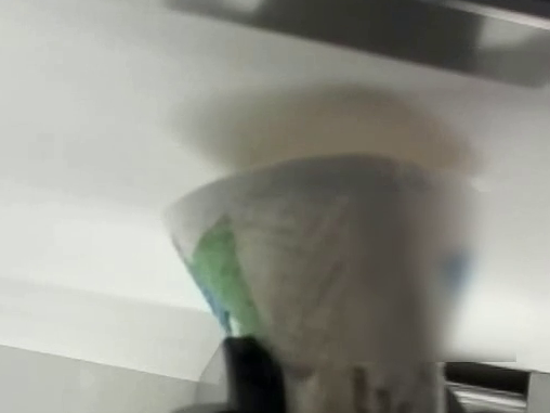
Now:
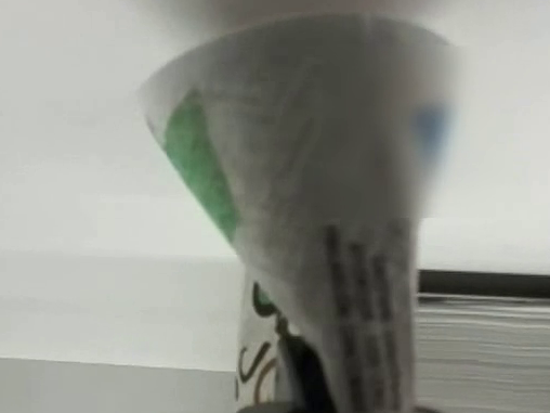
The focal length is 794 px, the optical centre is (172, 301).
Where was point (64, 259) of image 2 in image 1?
[24, 282]
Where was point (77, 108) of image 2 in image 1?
[61, 190]
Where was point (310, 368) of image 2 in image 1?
on the gripper
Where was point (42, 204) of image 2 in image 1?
[11, 244]
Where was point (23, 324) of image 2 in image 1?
out of view
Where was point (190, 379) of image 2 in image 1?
[131, 380]
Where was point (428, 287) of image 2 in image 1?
hidden
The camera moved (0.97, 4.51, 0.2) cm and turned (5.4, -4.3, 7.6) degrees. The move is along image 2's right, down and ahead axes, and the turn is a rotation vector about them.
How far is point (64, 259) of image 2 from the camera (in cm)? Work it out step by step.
Match in image 1: (24, 282)
Lens distortion: small
With the camera's turn undone = (24, 282) rotated by (-5.4, 4.3, -7.6) degrees = (88, 372)
Disparity in y = 372 - 259 = 113 px
Pixels from centre = 372 - 301 = 71 px
Depth = (focal length × move down - pixels from centre × move ahead) / disparity = (794 × 4.51 - 71 × 0.2) / 113 = (3580.94 - 14.2) / 113 = 3566.74 / 113 = 31.6 cm
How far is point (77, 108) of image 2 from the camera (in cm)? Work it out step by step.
Match in image 1: (61, 190)
Lens distortion: small
With the camera's turn undone = (61, 190) rotated by (-5.4, 4.3, -7.6) degrees = (113, 277)
Disparity in y = 277 - 108 = 169 px
Pixels from centre = 277 - 301 = -24 px
Depth = (focal length × move down - pixels from centre × move ahead) / disparity = (794 × 4.51 - (-24) × 0.2) / 169 = (3580.94 - (-4.8)) / 169 = 3585.74 / 169 = 21.2 cm
